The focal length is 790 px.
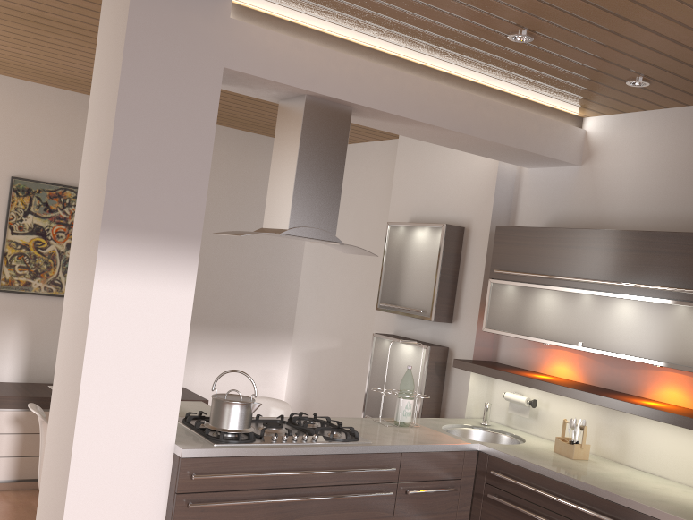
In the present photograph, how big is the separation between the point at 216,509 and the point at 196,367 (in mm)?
3221

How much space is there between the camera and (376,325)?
555cm

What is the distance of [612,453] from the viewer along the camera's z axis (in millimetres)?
3968

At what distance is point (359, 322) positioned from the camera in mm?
6000

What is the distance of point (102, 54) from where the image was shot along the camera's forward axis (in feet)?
10.6

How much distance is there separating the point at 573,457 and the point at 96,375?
2311 mm

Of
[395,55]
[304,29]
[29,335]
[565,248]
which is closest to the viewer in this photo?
[304,29]

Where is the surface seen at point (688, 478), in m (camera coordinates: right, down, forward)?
(1.58, 1.01, 3.61)

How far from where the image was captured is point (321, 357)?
252 inches

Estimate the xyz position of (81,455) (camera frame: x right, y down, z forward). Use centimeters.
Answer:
(-100, 73, 299)

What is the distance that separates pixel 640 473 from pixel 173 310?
2342 mm

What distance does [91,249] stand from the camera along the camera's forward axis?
10.0 feet

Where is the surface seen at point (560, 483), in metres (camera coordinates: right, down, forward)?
(0.96, 1.01, 3.53)

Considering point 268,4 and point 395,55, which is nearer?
point 268,4

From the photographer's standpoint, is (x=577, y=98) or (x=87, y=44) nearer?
(x=577, y=98)

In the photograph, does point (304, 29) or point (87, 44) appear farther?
point (87, 44)

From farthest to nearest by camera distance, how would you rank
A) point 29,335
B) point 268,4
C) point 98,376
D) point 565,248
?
point 29,335
point 565,248
point 268,4
point 98,376

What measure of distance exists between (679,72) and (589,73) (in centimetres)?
38

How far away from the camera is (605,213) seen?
4.19 meters

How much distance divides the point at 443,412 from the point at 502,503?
113 cm

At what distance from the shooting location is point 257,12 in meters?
3.31

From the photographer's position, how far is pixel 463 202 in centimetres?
494

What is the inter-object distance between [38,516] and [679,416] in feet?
8.94
